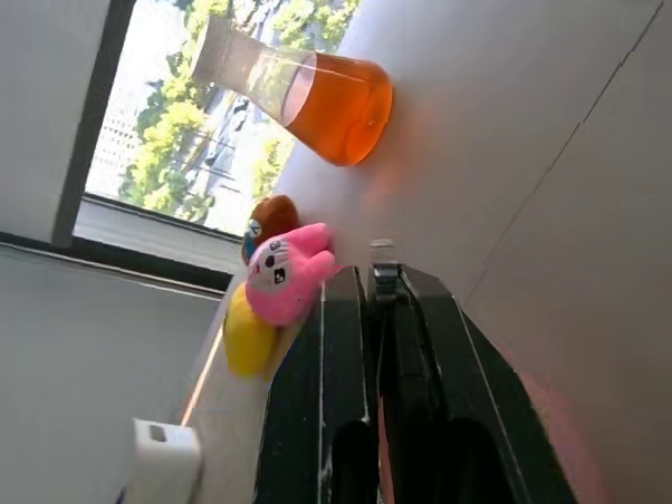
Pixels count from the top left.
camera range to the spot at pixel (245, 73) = 34.3 centimeters
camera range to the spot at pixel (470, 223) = 23.8 centimeters
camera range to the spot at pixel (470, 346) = 6.8 centimeters
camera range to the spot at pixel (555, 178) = 19.9 centimeters
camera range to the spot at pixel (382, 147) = 34.8 centimeters
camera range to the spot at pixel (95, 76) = 70.0 centimeters
